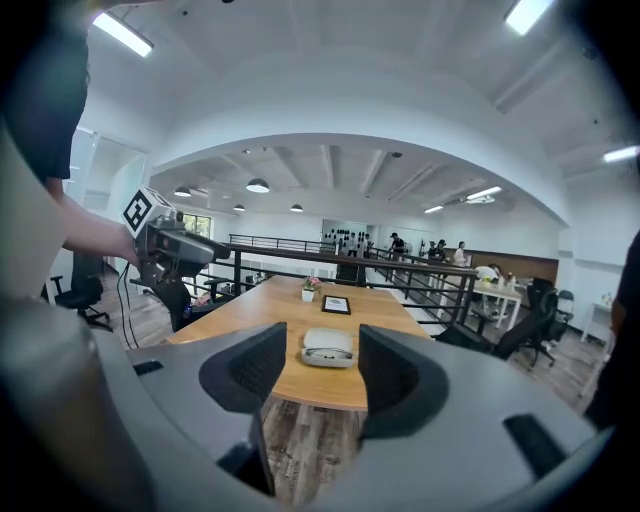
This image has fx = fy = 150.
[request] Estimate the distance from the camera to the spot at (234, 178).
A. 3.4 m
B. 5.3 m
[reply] B. 5.3 m
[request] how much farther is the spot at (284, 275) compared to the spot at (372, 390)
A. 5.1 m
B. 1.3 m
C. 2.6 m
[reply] B. 1.3 m
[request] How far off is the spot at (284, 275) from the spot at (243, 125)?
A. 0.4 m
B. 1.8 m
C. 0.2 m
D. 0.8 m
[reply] B. 1.8 m
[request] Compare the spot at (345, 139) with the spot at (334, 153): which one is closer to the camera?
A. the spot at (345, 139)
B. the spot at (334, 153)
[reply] A. the spot at (345, 139)
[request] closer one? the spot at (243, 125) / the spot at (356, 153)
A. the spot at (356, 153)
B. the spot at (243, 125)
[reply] B. the spot at (243, 125)
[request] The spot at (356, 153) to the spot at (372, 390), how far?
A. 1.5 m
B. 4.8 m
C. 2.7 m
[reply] B. 4.8 m
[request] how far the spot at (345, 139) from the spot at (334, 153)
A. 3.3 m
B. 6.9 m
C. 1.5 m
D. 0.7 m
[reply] A. 3.3 m
